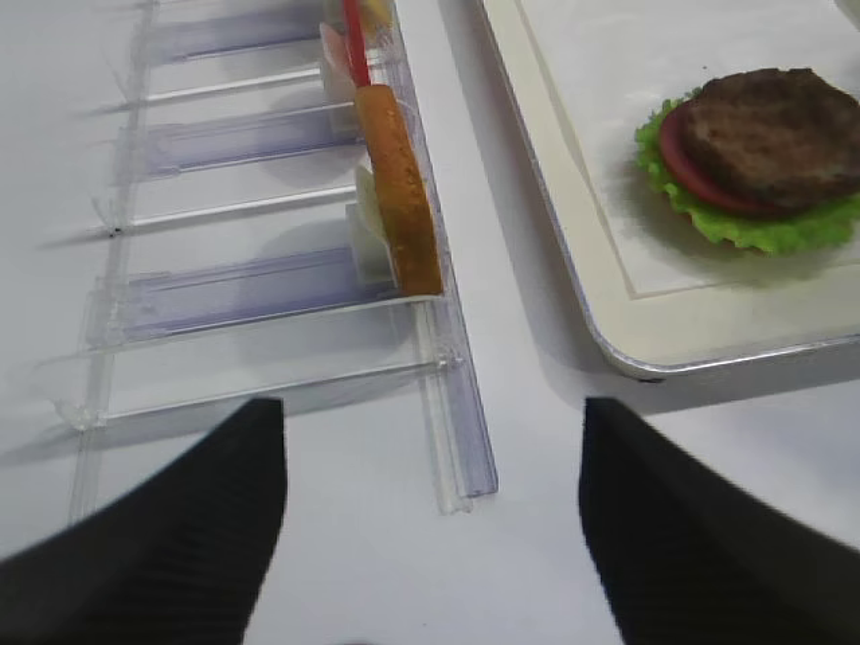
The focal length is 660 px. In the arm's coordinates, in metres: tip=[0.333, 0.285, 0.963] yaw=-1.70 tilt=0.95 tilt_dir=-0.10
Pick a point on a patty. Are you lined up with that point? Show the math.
Patty: at (774, 135)
Going straight down, the gripper lands at: (454, 601)
Error right in the image: about 0.177 m
Error up in the image: about 0.216 m
Image right, in the arm's axes = (cos(yaw), sin(yaw)) = (cos(-1.70), sin(-1.70)) = (-0.129, -0.992)
Image up, in the arm's axes = (-sin(yaw), cos(yaw)) = (0.992, -0.129)
Move = error right * image right + error up * image up = 0.177 * (-0.129, -0.992) + 0.216 * (0.992, -0.129) = (0.191, -0.203) m
Goal = tip + move = (0.333, 0.285) + (0.191, -0.203) = (0.524, 0.082) m
Distance to move = sqrt(0.191^2 + (-0.203)^2) = 0.279 m
Lined up (within 0.02 m)? 0.279 >= 0.02, so no
